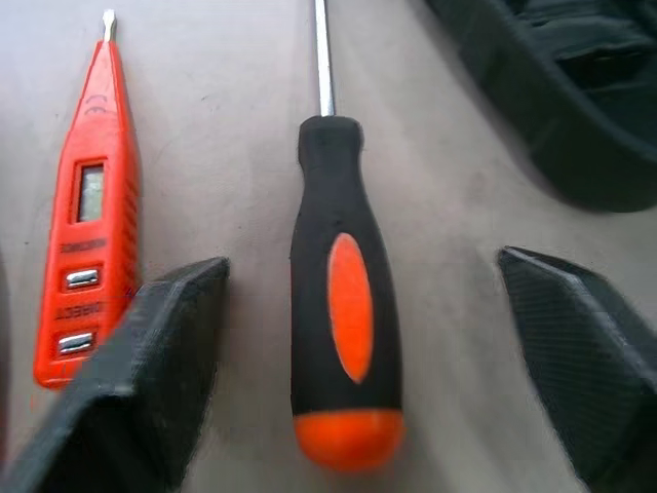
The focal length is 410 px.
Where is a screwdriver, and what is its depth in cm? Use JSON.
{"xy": [345, 319], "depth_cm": 8.5}
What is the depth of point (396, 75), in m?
0.139
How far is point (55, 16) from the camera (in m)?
0.141
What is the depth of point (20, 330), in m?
0.093
